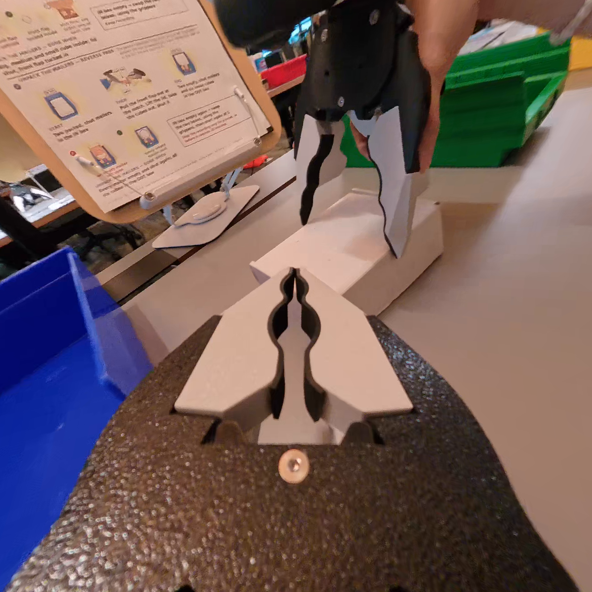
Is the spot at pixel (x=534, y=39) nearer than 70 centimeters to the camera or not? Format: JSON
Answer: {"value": true}
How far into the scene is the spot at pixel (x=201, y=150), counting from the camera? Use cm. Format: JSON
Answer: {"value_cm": 38}
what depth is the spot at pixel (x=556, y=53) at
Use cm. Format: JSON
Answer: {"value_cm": 35}
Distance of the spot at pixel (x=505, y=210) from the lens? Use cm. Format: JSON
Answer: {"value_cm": 27}
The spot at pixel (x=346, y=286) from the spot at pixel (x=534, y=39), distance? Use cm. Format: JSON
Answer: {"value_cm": 51}
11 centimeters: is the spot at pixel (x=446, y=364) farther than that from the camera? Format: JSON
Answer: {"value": true}
